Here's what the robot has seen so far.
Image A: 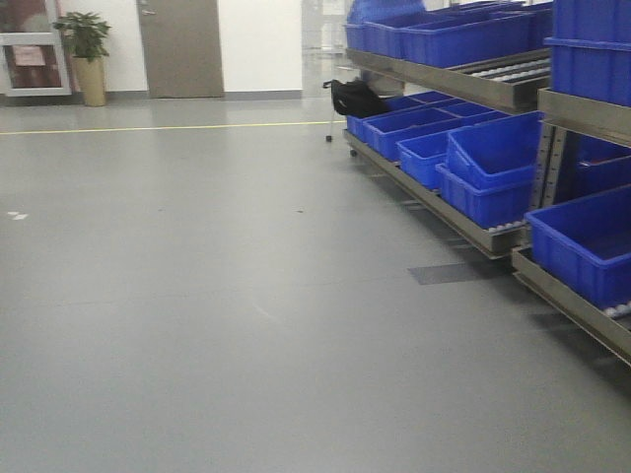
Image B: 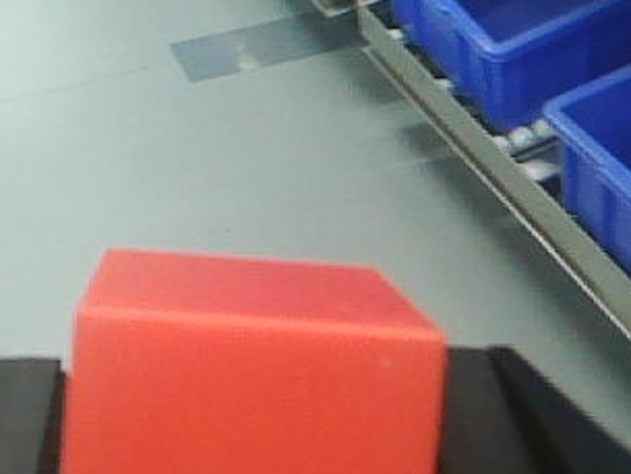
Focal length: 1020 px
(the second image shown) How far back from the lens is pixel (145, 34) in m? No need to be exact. The camera is 1.9 m from pixel (145, 34).
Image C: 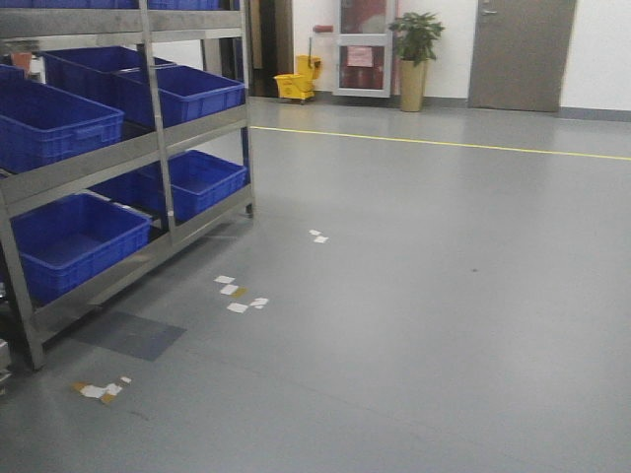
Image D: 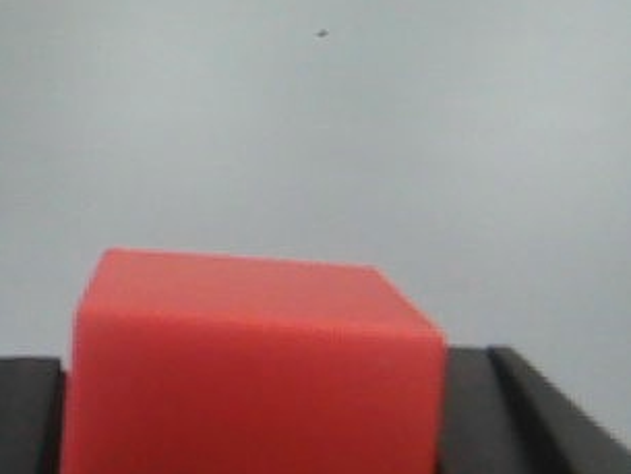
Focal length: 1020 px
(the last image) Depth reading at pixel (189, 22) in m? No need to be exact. 1.9 m or so.
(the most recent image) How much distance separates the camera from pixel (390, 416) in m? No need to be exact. Close to 0.1 m.
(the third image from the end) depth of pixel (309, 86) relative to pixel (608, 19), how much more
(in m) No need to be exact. The gap is 0.5 m.
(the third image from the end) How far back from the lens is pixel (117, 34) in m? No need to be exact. Estimated at 1.9 m.
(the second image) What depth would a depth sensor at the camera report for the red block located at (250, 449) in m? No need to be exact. Roughly 0.1 m from the viewpoint.
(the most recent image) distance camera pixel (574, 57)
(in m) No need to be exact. Roughly 1.8 m.
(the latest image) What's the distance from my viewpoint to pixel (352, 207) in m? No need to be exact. 1.5 m, roughly.
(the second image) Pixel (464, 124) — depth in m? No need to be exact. About 1.4 m from the camera.
